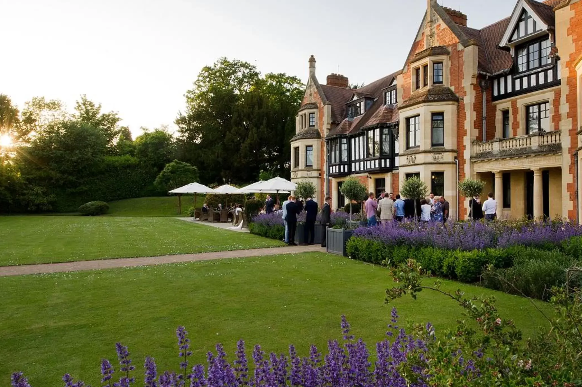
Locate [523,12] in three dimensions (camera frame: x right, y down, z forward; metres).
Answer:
(11.85, -9.25, 21.75)

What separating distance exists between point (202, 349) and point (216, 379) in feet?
9.12

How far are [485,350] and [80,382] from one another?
2443 mm

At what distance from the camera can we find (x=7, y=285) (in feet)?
33.3

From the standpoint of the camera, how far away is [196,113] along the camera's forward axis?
169ft

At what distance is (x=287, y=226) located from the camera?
1795cm

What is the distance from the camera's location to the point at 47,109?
7164 cm

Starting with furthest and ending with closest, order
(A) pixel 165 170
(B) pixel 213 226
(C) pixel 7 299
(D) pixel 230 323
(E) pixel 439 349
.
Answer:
(A) pixel 165 170 → (B) pixel 213 226 → (C) pixel 7 299 → (D) pixel 230 323 → (E) pixel 439 349

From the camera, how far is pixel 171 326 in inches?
263

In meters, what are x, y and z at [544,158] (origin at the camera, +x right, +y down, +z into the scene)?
(11.82, -1.63, 19.78)

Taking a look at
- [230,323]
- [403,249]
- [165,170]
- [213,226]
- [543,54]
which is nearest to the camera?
[230,323]

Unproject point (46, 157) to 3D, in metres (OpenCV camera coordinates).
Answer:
(-26.59, -3.94, 52.36)

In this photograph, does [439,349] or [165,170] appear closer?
[439,349]

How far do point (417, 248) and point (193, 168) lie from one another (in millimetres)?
39573

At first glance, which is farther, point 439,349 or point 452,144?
point 452,144

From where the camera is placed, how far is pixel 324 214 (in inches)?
692

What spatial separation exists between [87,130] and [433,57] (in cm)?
4290

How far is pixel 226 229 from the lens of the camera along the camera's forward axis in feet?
83.6

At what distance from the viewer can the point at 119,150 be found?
64.5 meters

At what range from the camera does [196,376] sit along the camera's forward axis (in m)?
3.02

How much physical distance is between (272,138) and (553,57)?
32.4m

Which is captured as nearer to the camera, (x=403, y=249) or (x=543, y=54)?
(x=403, y=249)

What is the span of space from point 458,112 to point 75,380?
24.2 m
